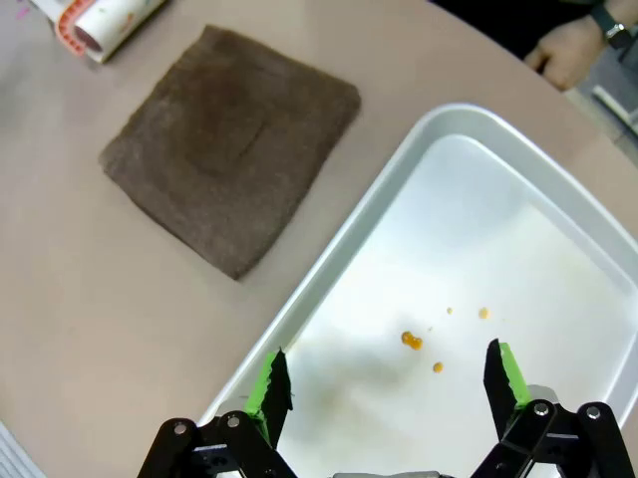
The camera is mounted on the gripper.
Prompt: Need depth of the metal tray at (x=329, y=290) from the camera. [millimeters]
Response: 243

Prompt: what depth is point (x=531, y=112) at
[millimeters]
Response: 266

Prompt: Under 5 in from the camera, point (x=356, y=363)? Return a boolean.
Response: False

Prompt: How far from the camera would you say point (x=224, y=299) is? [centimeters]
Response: 24.4

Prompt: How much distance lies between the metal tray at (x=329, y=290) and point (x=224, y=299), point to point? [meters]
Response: 0.072

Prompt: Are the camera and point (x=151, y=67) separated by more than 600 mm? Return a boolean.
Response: False

